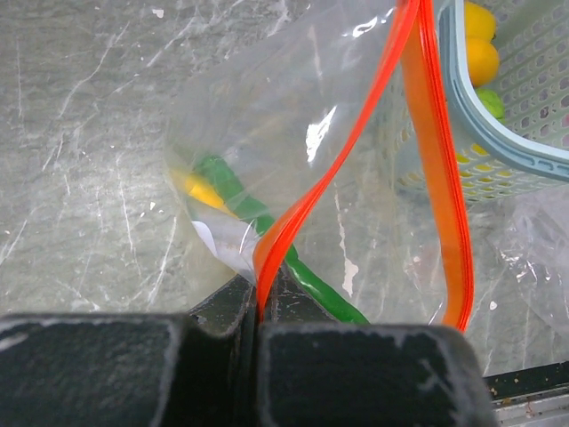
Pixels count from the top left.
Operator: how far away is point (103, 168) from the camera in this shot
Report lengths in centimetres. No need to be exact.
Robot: Somewhere near 34 centimetres.
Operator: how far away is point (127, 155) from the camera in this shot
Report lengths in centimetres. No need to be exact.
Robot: Somewhere near 34 centimetres.
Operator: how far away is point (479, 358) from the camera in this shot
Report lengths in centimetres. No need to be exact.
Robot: Somewhere near 38 centimetres.
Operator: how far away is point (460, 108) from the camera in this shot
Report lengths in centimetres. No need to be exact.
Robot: Somewhere near 23 centimetres.
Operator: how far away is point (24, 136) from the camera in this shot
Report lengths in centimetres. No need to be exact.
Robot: Somewhere near 33 centimetres.
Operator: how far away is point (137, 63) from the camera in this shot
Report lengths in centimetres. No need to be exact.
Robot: Somewhere near 37 centimetres.
